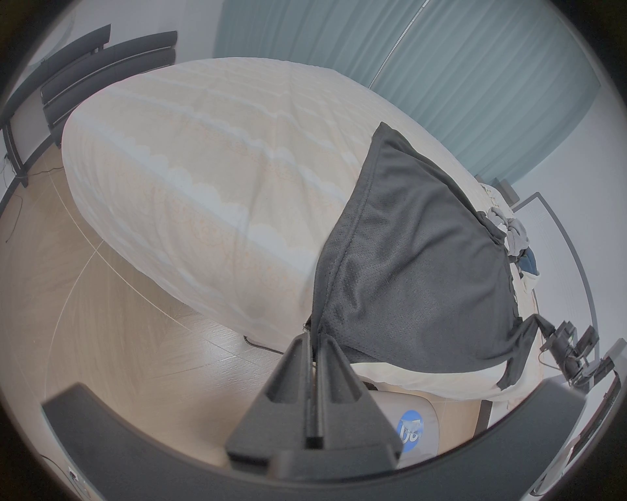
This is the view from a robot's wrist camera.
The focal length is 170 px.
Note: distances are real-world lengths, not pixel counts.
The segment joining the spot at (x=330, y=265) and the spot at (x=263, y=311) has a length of 60mm.
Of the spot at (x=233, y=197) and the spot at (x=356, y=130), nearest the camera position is the spot at (x=233, y=197).
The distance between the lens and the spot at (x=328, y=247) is 117mm.
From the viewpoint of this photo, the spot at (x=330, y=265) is 111mm away.
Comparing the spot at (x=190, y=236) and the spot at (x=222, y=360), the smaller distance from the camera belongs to the spot at (x=190, y=236).
